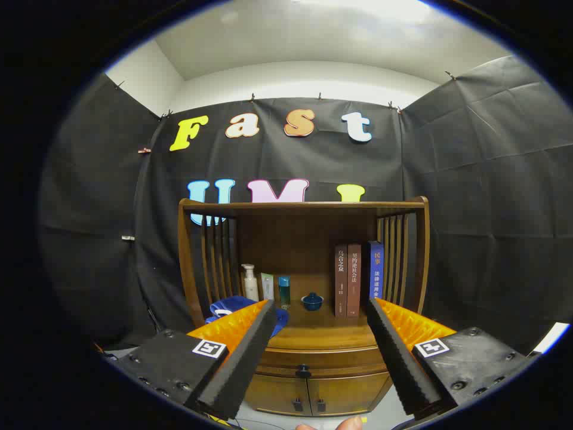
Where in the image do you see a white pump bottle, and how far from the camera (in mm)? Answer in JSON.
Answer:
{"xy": [249, 282], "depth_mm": 615}

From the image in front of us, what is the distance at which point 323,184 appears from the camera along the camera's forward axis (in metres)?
1.102

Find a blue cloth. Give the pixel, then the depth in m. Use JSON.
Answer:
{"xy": [239, 303], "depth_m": 0.509}

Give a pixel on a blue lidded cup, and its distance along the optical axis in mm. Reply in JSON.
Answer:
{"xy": [312, 301], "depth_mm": 568}

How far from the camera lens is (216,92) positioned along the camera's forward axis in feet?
4.138

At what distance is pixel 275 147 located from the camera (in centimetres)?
114.8

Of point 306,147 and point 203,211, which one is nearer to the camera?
point 203,211

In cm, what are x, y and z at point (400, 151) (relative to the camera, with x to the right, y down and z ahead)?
(77.4, -53.0, 113.4)

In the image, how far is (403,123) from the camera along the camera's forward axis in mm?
1151

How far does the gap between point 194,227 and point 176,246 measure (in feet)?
0.677

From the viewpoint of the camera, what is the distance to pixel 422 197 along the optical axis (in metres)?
0.347

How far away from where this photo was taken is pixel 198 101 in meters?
1.242

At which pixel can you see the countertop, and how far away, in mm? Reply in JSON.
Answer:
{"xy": [319, 334], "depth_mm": 418}

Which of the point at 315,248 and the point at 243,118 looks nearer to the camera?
the point at 315,248

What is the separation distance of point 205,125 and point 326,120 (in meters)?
0.853

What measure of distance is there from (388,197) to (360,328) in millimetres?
922

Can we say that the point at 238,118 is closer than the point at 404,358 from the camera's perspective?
No

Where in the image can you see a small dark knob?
(303, 371)

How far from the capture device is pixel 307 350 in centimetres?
34.5

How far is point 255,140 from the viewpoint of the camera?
3.824ft

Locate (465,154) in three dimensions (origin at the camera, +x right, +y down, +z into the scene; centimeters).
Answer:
(86.9, -37.8, 62.7)

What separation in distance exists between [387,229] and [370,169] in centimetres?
69.0
